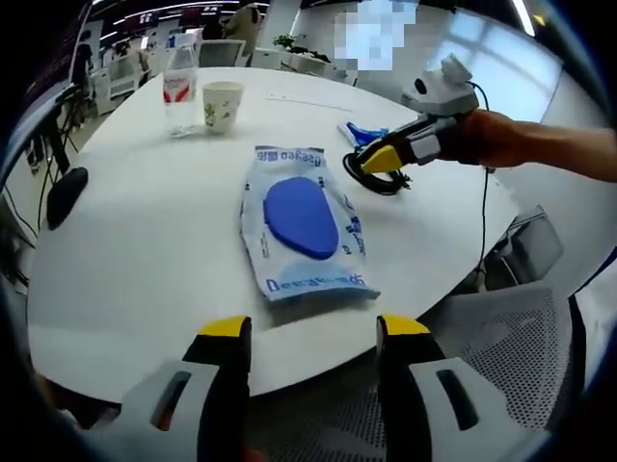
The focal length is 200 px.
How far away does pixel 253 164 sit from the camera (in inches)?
9.31

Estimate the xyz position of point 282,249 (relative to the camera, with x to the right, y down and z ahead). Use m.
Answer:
(-0.028, 0.018, 0.180)

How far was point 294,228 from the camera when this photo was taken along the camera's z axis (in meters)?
0.19

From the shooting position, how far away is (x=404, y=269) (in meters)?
0.22

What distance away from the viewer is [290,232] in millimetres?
189

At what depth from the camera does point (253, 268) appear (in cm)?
16.8

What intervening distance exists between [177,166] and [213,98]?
0.12 m

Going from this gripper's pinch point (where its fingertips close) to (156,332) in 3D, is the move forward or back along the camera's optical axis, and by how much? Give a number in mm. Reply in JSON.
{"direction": "back", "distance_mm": 20}

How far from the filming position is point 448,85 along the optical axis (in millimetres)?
144

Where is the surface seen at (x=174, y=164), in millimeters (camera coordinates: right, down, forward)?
(-186, -86, 213)

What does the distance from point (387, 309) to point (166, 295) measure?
0.20 metres

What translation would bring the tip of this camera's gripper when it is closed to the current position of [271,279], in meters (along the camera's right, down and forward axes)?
(-0.030, -0.012, 0.025)

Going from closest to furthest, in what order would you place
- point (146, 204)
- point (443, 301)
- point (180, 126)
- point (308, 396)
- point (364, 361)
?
1. point (308, 396)
2. point (364, 361)
3. point (146, 204)
4. point (443, 301)
5. point (180, 126)

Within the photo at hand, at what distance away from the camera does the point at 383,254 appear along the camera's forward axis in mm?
223

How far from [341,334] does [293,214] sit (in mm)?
123

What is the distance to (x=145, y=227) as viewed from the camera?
0.15 meters

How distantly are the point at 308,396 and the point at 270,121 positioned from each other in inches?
16.56

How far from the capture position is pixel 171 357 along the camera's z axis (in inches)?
3.87

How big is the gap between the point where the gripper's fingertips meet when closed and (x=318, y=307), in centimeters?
4.3

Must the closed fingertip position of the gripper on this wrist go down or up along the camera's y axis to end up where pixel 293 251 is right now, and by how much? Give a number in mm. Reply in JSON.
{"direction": "up", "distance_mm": 30}

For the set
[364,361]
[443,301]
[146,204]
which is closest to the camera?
[364,361]

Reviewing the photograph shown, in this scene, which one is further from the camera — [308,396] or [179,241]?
[179,241]

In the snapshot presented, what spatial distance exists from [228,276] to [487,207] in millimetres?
754

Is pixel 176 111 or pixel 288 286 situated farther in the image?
pixel 176 111

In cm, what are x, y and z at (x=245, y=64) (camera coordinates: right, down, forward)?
(-97.7, -231.9, 204.8)

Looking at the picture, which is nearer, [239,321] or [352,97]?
[239,321]

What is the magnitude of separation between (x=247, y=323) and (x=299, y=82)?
895 mm
